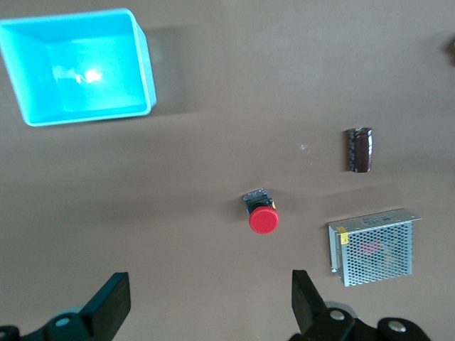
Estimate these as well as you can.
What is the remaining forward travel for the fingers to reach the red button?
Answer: It's 19.0cm.
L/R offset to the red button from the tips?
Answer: About 5.5cm to the right, I think.
